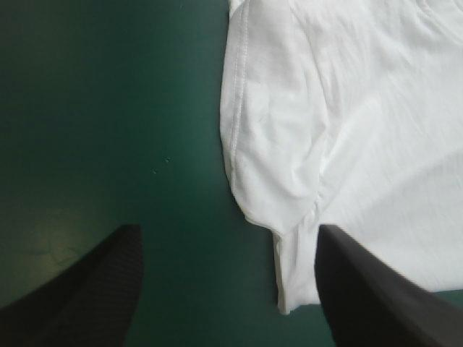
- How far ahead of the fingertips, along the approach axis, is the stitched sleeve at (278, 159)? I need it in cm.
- around 14.8 cm
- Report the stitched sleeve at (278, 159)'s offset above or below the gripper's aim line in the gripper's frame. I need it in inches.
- 1.0 in down
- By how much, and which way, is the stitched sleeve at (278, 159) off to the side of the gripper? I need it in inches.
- 1.5 in right
